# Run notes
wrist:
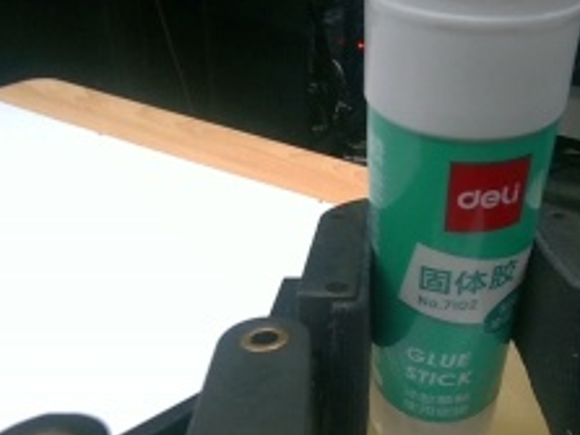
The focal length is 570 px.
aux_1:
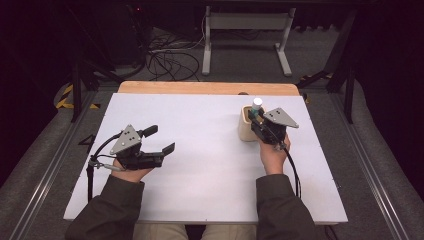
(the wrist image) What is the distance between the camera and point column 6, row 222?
The depth of point column 6, row 222 is 36.1 centimeters.
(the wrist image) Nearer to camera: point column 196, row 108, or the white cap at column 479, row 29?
Between point column 196, row 108 and the white cap at column 479, row 29, the one closer to the camera is the white cap at column 479, row 29.
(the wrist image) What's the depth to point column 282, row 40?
Point column 282, row 40 sits 144.4 centimeters from the camera.
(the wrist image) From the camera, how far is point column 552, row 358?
The camera's distance to point column 552, row 358 comes out to 7.4 centimeters.
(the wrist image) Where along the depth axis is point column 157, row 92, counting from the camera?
The distance from the camera to point column 157, row 92 is 138.4 centimeters.
